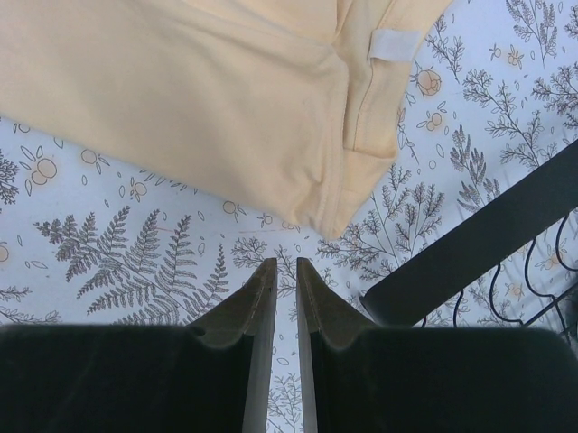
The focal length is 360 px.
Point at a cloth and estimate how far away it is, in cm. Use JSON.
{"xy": [155, 83], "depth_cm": 20.0}
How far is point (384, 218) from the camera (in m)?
0.262
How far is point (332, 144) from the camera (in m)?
0.233
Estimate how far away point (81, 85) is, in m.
0.192
